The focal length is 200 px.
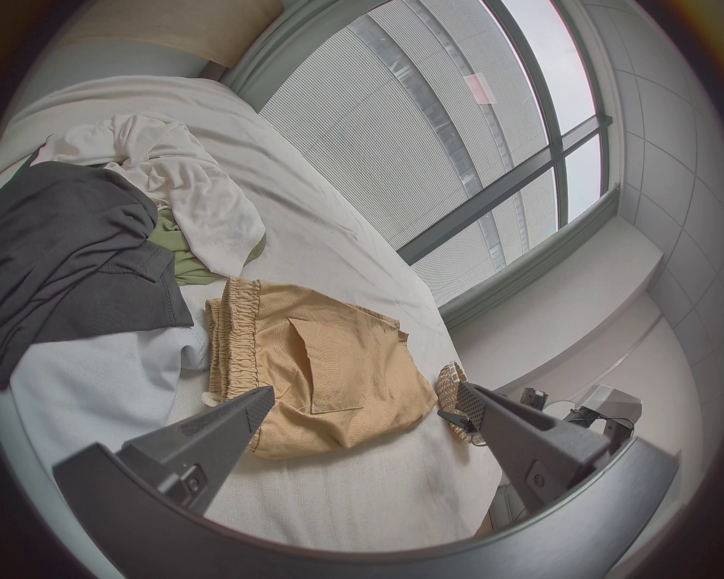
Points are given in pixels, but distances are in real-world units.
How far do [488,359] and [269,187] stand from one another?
7.019 ft

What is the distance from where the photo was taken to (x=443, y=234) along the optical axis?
1320 mm

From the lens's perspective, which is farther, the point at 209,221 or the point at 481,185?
the point at 481,185

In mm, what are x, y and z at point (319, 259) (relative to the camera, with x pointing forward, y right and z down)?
(419, -92, -67)

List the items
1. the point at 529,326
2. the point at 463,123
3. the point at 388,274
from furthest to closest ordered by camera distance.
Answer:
the point at 529,326 → the point at 463,123 → the point at 388,274

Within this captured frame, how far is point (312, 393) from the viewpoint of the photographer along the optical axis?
169 mm

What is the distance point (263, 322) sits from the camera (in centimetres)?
18.8

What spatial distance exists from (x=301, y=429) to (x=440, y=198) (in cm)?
145.1

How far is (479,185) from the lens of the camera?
1182 mm

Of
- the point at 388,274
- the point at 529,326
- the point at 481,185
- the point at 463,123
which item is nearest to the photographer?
the point at 388,274

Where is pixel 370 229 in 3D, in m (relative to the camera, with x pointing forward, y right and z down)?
(1.050, 0.046, -0.334)

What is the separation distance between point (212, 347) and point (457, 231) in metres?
1.498

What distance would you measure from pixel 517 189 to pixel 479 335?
140.5 cm

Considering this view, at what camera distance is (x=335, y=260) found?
0.471 metres

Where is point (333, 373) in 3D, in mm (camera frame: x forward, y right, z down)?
(208, -32, 94)

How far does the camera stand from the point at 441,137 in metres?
0.942

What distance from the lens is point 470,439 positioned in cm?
40.9

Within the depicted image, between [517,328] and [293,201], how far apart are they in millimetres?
2122

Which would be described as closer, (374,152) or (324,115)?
(324,115)

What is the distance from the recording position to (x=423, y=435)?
35.2 centimetres

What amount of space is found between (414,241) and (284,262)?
129.4 cm

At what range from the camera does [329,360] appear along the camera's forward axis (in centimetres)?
21.9

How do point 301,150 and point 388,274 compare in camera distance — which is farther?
point 301,150
